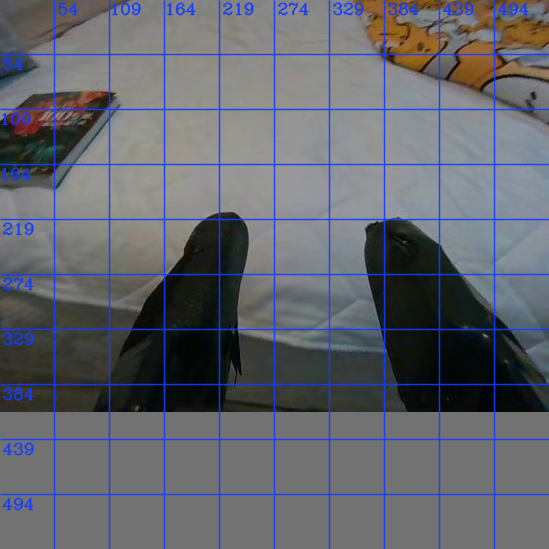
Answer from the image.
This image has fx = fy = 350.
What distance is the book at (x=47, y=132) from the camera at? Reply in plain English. The book at (x=47, y=132) sits 469 mm from the camera.
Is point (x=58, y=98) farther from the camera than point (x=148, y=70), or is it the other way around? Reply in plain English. Measured from the camera, the farther of point (x=58, y=98) and point (x=148, y=70) is point (x=148, y=70).
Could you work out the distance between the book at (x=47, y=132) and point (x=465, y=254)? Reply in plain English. The distance from the book at (x=47, y=132) to point (x=465, y=254) is 532 mm.
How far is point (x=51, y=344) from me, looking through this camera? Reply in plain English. From where the picture was taken, point (x=51, y=344) is about 459 mm away.
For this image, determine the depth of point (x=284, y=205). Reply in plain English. The range from the camera to point (x=284, y=205) is 394 mm.
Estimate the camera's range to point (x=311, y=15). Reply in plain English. Point (x=311, y=15) is at a depth of 891 mm.
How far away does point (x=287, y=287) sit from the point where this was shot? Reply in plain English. In this image, the depth of point (x=287, y=287) is roughly 357 mm.
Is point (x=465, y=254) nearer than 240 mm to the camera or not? No.
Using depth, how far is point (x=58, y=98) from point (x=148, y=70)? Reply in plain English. The distance separating point (x=58, y=98) and point (x=148, y=70) is roughly 176 mm.
